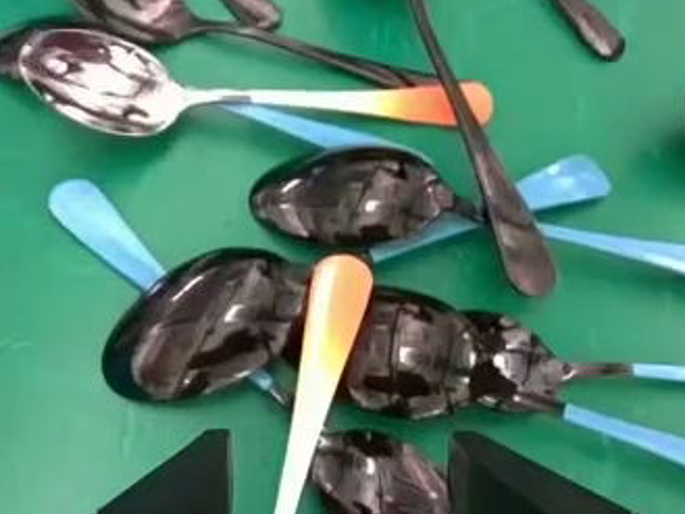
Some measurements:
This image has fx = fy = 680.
how far forward along the gripper's pointing direction is the orange-handled spoon at 305,413 relative to the finger tips
A rough figure will do. Spell it out. Eight centimetres
Is the orange-handled spoon at 305,413 within 1.6 centimetres of the gripper's line of approach? Reply YES or NO. NO
